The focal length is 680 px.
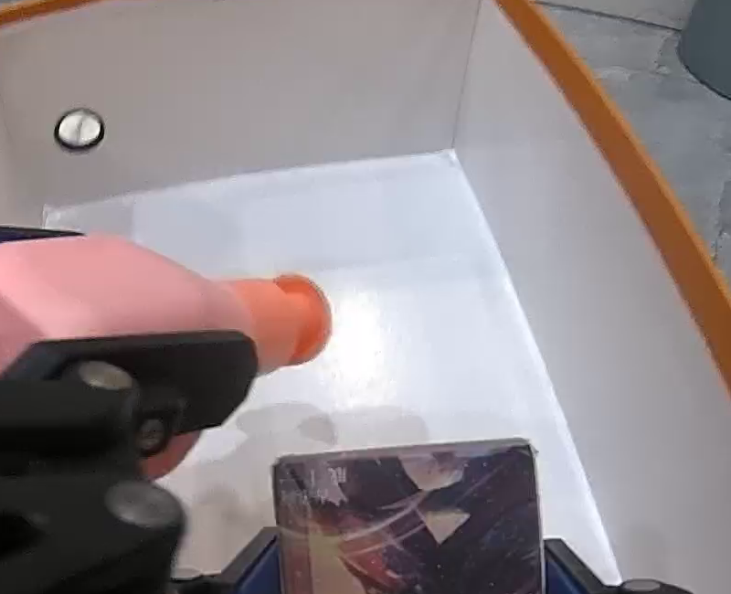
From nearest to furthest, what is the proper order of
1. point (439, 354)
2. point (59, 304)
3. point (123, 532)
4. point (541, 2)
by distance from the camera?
1. point (123, 532)
2. point (59, 304)
3. point (439, 354)
4. point (541, 2)

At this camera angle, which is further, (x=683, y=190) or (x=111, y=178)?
(x=683, y=190)

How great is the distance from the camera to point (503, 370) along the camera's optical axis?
0.861 feet

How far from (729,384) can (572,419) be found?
0.10 m

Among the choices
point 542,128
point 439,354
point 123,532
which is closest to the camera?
point 123,532

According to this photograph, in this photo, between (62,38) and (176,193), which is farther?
(176,193)

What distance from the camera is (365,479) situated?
0.405ft

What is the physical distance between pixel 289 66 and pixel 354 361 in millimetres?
127

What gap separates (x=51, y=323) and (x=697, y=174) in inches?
41.42

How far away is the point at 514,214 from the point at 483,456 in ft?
0.55

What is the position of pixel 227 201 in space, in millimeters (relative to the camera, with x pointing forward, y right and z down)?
(312, -64, -45)

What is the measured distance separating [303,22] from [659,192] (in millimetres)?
161

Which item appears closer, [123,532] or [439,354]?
[123,532]

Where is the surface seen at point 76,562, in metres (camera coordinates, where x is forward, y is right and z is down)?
(0.055, -0.027, 0.023)

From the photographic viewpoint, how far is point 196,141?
301 millimetres

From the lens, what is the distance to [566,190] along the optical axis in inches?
8.86

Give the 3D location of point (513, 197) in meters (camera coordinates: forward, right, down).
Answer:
(0.274, 0.059, -0.041)

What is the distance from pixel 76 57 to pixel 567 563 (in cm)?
25.1

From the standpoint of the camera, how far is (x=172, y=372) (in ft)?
0.34

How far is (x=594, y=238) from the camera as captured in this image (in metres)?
0.21

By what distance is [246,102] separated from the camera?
28.9cm

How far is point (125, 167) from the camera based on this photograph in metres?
0.30

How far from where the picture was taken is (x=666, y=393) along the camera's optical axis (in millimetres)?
176
